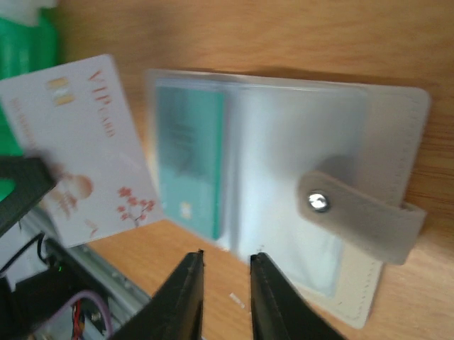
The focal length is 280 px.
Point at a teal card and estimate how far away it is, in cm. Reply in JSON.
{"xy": [189, 113], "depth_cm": 15.4}
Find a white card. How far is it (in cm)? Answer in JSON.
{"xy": [68, 113], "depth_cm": 12.6}
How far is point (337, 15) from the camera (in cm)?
10.5
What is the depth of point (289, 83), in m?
0.121
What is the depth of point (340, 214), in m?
0.104
